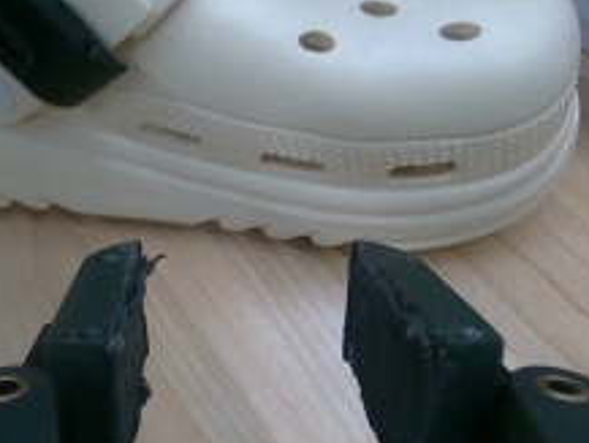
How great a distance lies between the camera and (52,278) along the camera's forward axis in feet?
0.66

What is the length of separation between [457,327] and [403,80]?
0.10m

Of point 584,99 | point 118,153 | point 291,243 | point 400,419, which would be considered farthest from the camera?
point 584,99

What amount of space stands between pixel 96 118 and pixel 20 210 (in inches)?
2.75

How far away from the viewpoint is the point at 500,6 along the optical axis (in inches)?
6.97

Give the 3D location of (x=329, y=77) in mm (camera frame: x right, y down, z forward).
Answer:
(9, -38, 162)

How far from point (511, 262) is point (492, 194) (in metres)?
0.03

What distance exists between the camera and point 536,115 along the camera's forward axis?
17.3cm

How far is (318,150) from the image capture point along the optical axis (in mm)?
174

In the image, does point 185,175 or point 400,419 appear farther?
point 185,175

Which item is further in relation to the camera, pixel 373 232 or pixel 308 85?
pixel 373 232

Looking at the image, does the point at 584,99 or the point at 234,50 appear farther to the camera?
the point at 584,99

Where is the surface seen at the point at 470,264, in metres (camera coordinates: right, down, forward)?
(0.056, 0.014, 0.202)

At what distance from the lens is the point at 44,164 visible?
0.621ft

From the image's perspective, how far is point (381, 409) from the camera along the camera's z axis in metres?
0.09

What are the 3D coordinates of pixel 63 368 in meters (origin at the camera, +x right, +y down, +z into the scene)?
(-0.028, 0.018, 0.067)

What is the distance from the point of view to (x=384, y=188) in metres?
0.18

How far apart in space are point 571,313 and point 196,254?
12.0 cm

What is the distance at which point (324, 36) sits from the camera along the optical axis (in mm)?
165

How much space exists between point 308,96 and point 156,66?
0.04 m

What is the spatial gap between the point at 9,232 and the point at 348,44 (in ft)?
0.47

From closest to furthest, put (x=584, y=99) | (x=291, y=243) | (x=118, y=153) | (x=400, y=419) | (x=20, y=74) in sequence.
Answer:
1. (x=400, y=419)
2. (x=20, y=74)
3. (x=118, y=153)
4. (x=291, y=243)
5. (x=584, y=99)

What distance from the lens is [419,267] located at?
0.319 ft
